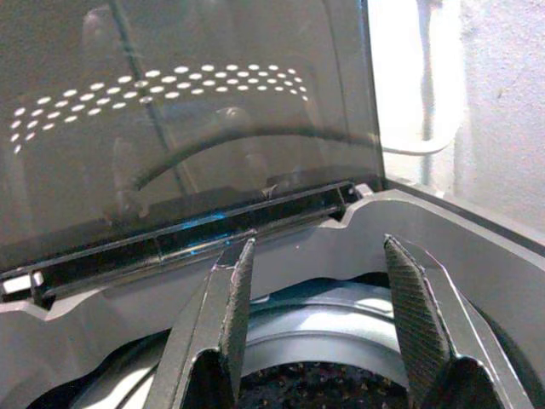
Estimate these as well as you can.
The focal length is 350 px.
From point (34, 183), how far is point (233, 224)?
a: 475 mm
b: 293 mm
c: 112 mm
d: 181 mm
d
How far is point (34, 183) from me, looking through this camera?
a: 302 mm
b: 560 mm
a
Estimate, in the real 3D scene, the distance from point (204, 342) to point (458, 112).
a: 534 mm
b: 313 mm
a
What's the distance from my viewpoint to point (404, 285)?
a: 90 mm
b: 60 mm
a
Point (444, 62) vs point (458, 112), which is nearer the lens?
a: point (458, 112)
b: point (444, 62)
a
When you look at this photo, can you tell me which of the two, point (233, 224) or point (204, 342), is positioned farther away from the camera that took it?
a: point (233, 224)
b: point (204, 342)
a
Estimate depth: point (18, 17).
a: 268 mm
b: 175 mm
a
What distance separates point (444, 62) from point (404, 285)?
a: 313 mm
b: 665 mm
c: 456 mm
b
